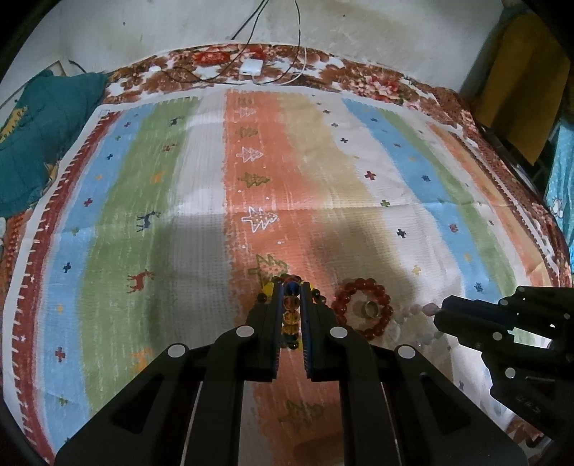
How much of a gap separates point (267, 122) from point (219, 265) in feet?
1.025

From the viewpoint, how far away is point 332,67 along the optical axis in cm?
63.1

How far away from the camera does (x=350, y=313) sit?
0.709 feet

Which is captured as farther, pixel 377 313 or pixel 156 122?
pixel 156 122

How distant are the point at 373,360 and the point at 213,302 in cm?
17.3

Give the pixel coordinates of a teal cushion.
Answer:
(40, 143)

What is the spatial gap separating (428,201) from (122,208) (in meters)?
0.493

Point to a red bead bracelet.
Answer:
(361, 283)

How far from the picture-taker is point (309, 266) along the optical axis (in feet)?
0.789

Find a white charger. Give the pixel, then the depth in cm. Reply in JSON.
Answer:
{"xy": [251, 67], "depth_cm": 56.1}

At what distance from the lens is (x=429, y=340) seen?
0.205m

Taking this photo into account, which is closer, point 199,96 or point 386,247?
point 386,247

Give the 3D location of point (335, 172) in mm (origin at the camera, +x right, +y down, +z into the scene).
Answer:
(71, -105, 342)

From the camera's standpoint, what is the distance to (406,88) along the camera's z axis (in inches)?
27.50

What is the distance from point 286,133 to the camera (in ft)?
1.260

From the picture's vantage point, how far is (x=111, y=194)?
24.6 cm

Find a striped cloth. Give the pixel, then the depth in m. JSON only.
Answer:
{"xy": [179, 215], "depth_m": 0.247}

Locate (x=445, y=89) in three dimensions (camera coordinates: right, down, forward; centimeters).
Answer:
(80.5, -77.1, 74.4)

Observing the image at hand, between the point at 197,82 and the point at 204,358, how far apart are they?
695mm

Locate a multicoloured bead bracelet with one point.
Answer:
(289, 307)

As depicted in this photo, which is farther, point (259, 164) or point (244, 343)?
point (259, 164)

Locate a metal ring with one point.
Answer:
[371,308]

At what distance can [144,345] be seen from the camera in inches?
6.21
